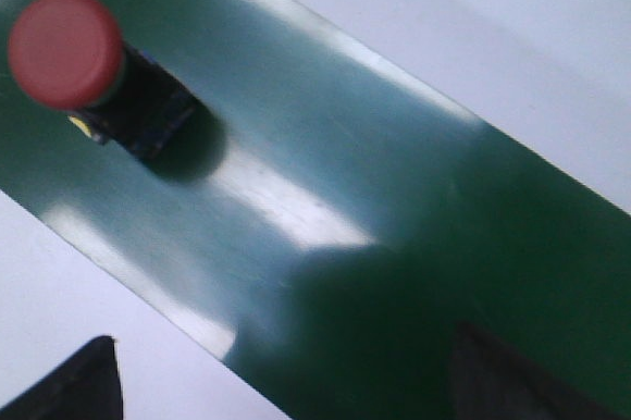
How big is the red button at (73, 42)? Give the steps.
Real span ≈ 3.0 cm
Opposite edges: (25, 91), (107, 9)
Span in pixels = √((107 − 25)² + (91 − 9)²) = 116 px
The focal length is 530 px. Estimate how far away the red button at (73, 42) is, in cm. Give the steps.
Depth = focal length × real span / span in pixels = 530 × 3.0 / 116 = 13.7 cm
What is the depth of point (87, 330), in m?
0.313
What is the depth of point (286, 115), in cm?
23.1
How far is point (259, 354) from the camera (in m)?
0.226
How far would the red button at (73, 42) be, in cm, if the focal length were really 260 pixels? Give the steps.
Depth = focal length × real span / span in pixels = 260 × 3.0 / 116 = 6.7 cm
